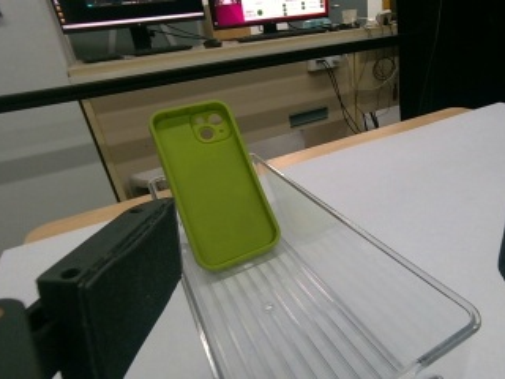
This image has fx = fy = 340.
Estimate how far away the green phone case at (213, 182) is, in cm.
31.7
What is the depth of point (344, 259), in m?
0.228
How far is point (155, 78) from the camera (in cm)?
100.8
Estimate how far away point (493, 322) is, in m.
0.217
